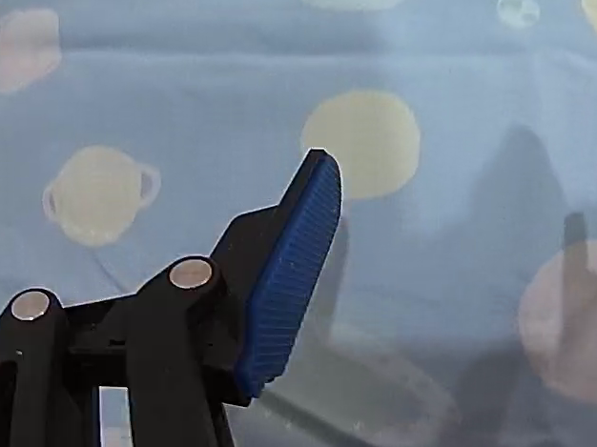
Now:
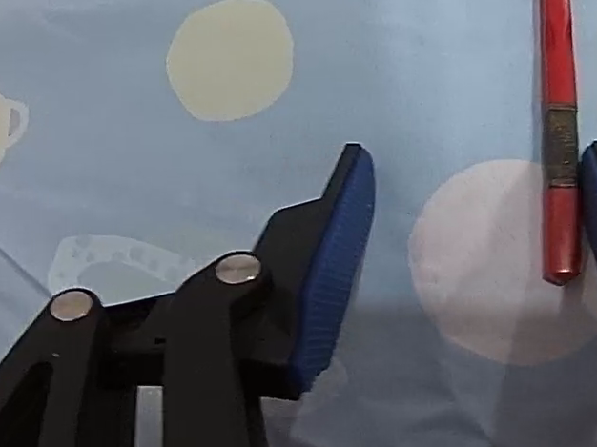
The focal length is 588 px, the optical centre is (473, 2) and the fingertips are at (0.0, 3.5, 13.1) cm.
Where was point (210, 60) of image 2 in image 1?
[341, 145]
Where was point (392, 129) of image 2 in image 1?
[504, 213]
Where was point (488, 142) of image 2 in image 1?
[584, 225]
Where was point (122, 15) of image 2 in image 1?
[251, 95]
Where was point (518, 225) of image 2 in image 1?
out of view
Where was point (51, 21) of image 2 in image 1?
[180, 94]
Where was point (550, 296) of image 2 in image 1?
out of view
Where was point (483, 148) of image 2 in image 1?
[580, 230]
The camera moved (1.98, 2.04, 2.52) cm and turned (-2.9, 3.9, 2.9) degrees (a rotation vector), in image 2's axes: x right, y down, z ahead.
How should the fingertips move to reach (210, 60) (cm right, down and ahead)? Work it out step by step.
Same point in image 1: (341, 145)
Lens distortion: too large to triangulate
Depth by eye ≈ 14.0 cm
Right of the camera ≈ -6.8 cm
Down from the camera ≈ 1.5 cm
Offset = (right, down, depth) - fingertips = (-6.8, 1.5, 14.0) - (0.0, 3.5, 13.1) = (-6.8, -2.0, 0.9) cm
Between the fingers? no
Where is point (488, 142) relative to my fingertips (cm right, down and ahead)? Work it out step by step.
Same point in image 1: (584, 225)
Lens distortion: too large to triangulate
Depth by eye ≈ 13.2 cm
Right of the camera = (x - centre x) * depth / focal length = (488 - 473) * 13.2 / 588 = 0.3 cm
Down from the camera = (y - centre y) * depth / focal length = (142 - 2) * 13.2 / 588 = 3.1 cm
Offset = (right, down, depth) - fingertips = (0.3, 3.1, 13.2) - (0.0, 3.5, 13.1) = (0.3, -0.4, 0.1) cm
Between the fingers? yes
